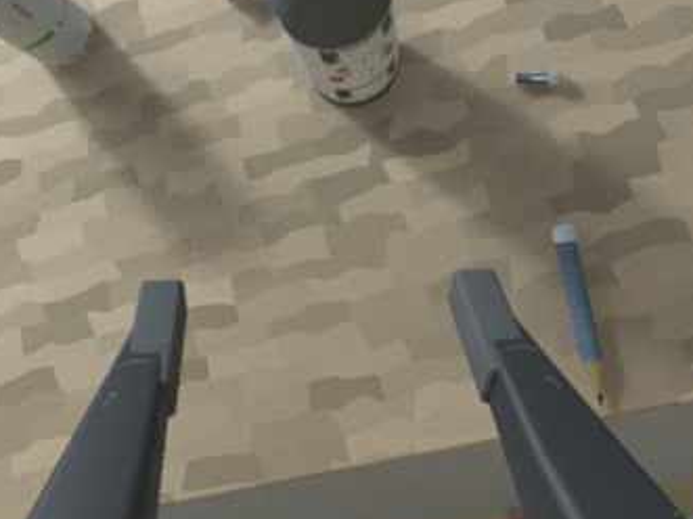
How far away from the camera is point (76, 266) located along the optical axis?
438 mm

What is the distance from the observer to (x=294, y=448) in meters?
0.418

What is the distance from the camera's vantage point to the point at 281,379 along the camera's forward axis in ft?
1.377

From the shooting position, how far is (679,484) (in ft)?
3.205

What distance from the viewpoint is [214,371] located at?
0.425 meters

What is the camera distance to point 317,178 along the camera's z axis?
42.1 cm

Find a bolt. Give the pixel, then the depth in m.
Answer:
[539,76], 0.398 m

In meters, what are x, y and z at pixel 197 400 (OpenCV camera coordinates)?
(-0.100, 0.093, 0.425)

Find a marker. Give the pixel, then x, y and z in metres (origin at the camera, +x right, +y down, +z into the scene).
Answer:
(578, 306), at (0.136, 0.025, 0.390)

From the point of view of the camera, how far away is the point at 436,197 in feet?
1.354

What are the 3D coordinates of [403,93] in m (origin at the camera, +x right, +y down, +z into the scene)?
(0.038, -0.114, 0.417)

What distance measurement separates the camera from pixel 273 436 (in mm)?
419
